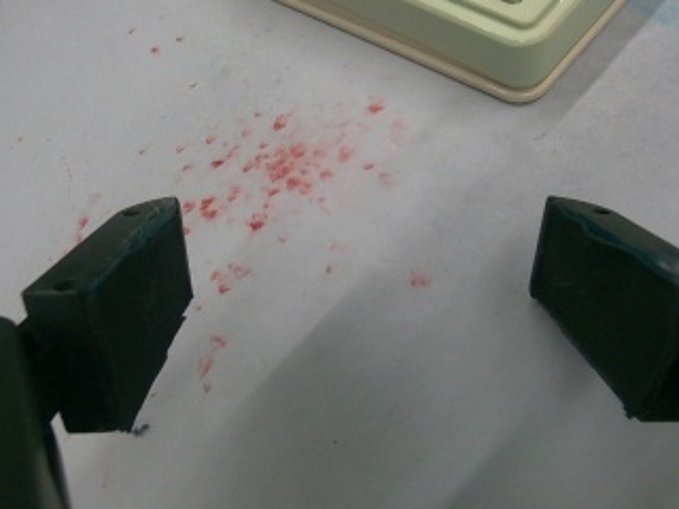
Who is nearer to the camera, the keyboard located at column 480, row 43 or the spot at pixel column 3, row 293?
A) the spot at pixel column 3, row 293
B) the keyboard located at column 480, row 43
B) the keyboard located at column 480, row 43
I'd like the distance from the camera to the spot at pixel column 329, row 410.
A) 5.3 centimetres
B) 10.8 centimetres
B) 10.8 centimetres
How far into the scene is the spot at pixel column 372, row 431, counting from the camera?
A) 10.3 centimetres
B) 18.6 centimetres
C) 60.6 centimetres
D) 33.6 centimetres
A) 10.3 centimetres
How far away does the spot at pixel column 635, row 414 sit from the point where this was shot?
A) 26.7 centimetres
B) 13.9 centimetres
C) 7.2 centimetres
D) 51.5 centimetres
C) 7.2 centimetres
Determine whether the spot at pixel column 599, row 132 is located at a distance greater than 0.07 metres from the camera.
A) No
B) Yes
B) Yes
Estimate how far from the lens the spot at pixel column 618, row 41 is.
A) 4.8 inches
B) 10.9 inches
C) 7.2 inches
A) 4.8 inches
